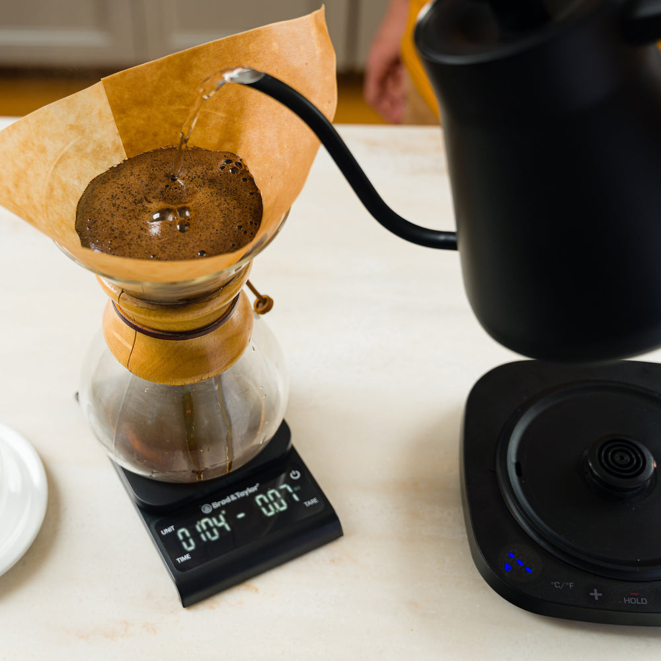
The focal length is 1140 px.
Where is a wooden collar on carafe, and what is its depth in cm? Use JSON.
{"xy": [178, 332], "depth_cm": 59.3}
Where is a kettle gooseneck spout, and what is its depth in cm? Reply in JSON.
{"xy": [343, 160], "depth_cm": 51.0}
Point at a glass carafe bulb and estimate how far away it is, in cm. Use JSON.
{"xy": [186, 412], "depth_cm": 64.9}
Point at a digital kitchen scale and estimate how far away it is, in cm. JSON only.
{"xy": [234, 519], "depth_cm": 66.0}
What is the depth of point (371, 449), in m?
0.715
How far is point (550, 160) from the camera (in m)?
0.452
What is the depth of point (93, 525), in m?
0.668
